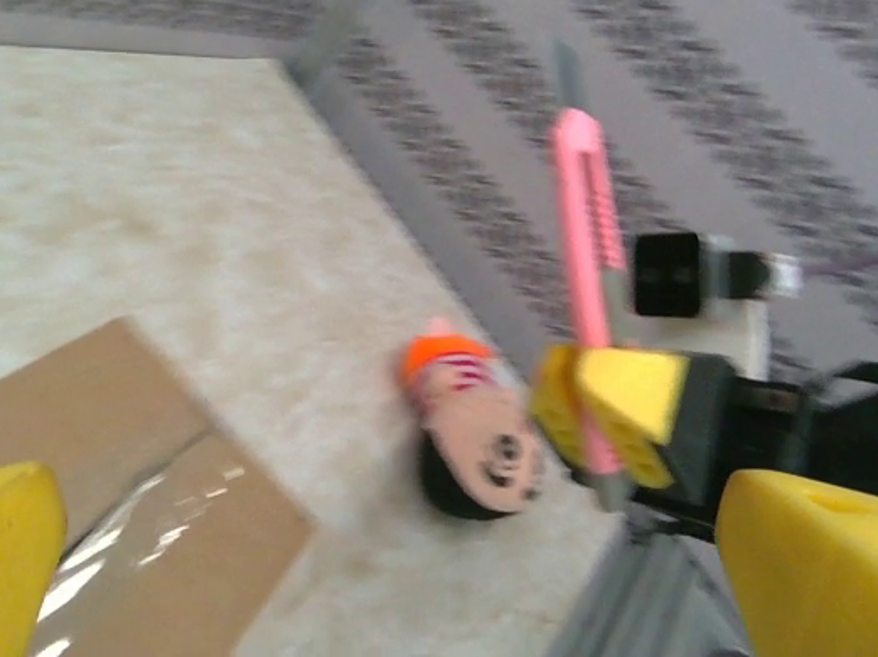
Sideways and up-down adjustment to point the claw at the box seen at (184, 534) (meters)? Leave out the unit. Use signs: + is right and down. -0.080, +0.138
how far ahead of the gripper tips is the box along its axis
Give it in meters. Leave out the unit. 0.114
